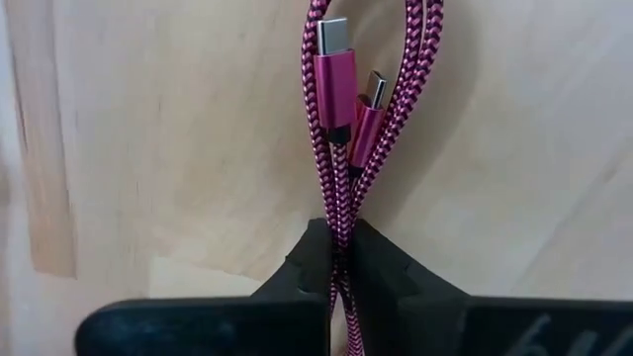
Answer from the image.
In camera coordinates, the spot at (288, 277) has a depth of 2.6 inches.
The straight-line distance between the spot at (344, 219) and the spot at (229, 46) is 2.3 inches.
How much farther the spot at (540, 21) is than the spot at (480, 336) from the camera: 1.9 inches.
The depth of the spot at (482, 261) is 4.7 inches.
